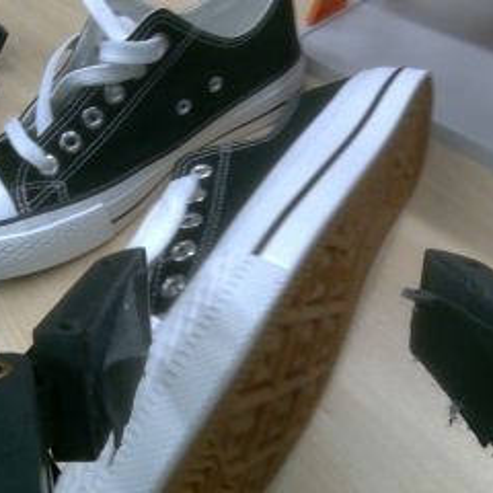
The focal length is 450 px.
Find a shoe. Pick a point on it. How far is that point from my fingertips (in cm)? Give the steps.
Where the fingertips would meet: pixel (276, 272), depth ≈ 11.2 cm
Shoe: pixel (171, 81), depth ≈ 22.6 cm
Forward = object depth − fingertip depth = 22.6 − 11.2 = 11.4 cm
Right of the fingertips ≈ -4.4 cm
Down from the fingertips ≈ -9.0 cm
Distance = √(forward² + right² + down²) = √(11.4² + (-4.4)² + (-9.0)²) = 15.2 cm
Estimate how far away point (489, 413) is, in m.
0.075
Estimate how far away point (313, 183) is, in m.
0.149
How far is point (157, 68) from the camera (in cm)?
21.8
